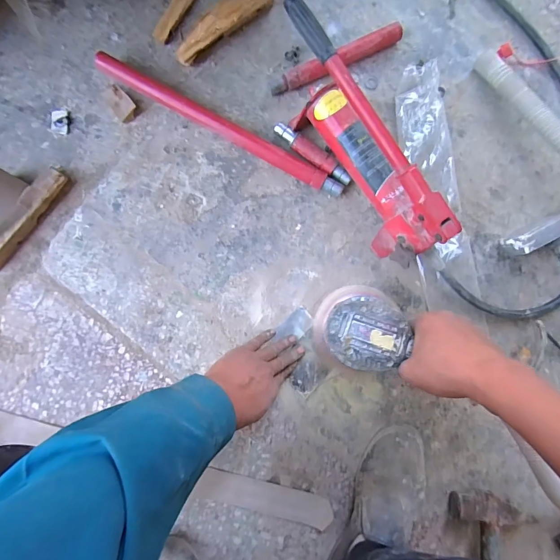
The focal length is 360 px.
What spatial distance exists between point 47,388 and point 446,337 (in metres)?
0.595

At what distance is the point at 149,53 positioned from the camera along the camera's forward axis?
61.5 cm

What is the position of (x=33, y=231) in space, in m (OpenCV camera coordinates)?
(-0.406, -0.079, 0.586)

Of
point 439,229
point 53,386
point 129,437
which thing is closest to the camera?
point 129,437

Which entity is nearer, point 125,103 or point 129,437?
point 129,437

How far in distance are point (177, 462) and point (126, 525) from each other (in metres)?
0.065

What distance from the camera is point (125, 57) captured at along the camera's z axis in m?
0.608

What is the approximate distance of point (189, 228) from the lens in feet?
1.944

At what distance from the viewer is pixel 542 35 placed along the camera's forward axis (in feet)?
2.094

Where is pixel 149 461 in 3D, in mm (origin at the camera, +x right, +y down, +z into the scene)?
(-100, 140, 273)

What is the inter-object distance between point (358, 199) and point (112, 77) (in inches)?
18.23

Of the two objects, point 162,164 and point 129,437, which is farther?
point 162,164

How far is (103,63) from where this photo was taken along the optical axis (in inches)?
22.91

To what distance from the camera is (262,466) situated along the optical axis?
57.6cm

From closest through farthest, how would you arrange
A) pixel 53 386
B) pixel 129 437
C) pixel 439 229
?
pixel 129 437 → pixel 439 229 → pixel 53 386

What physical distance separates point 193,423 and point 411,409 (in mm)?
399

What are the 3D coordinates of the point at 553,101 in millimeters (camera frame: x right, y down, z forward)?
(481, -315, 626)

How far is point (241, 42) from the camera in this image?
61.2 cm

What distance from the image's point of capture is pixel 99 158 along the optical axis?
60.0 cm

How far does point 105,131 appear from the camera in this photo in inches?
23.75

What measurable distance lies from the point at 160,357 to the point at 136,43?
0.540 meters

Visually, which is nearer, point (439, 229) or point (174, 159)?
point (439, 229)

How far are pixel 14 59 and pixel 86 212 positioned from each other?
11.69 inches
